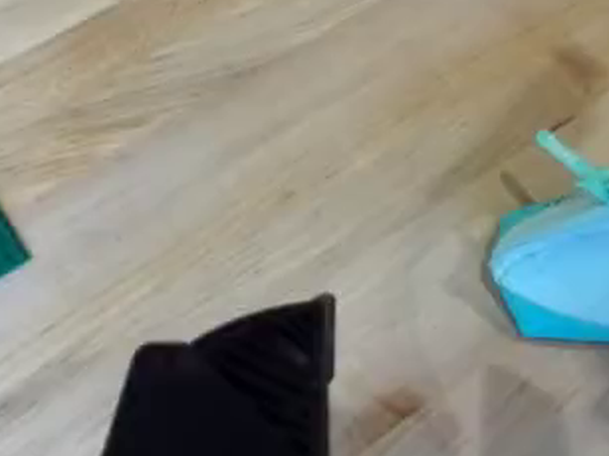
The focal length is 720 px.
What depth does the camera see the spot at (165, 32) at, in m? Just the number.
0.47
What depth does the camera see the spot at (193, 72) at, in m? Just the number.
0.46
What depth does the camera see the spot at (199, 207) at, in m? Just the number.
0.43
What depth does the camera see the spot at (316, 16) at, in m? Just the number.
0.48
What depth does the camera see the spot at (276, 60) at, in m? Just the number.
0.47
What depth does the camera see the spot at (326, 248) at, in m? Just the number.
0.43
